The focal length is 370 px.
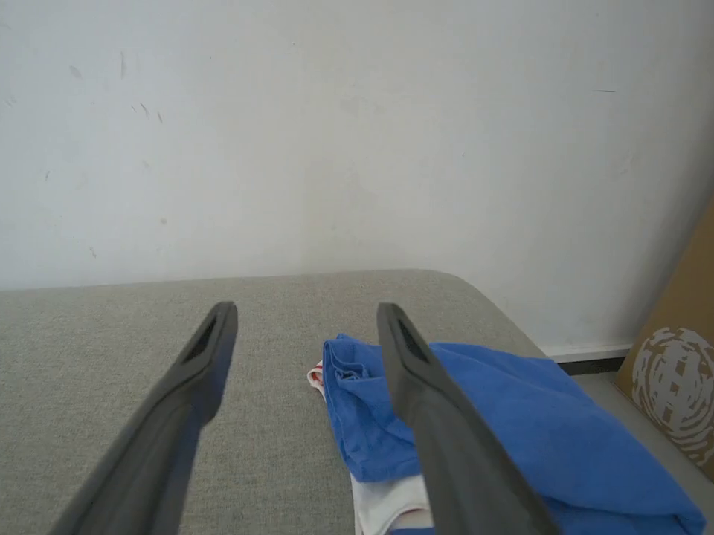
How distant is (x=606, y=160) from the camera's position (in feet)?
2.043

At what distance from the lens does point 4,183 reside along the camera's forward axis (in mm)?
464

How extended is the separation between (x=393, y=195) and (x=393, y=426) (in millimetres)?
409

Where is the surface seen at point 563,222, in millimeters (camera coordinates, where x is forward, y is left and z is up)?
(671, -350, 77)

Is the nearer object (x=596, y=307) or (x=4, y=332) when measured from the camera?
(x=4, y=332)

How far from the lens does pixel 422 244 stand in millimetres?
647

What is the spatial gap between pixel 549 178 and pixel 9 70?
30.92 inches

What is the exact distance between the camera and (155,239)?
0.552m

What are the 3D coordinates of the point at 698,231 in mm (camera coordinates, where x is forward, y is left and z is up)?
(663, -568, 60)

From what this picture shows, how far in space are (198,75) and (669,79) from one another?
0.676 metres

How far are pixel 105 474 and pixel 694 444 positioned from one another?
0.922m

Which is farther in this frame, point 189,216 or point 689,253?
point 689,253

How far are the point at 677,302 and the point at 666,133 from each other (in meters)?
0.297

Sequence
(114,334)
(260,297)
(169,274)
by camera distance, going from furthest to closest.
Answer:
(169,274) > (260,297) > (114,334)

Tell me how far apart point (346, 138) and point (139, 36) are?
0.295m

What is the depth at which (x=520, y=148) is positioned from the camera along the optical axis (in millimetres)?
590

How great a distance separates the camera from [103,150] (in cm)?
47.0

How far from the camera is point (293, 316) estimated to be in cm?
39.5

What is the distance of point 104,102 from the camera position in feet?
1.444

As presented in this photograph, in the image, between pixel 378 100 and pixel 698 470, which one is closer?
pixel 378 100

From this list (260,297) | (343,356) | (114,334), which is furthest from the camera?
(260,297)

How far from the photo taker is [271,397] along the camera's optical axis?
288 mm

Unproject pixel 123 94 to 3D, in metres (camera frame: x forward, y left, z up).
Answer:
(0.440, 0.307, 0.229)
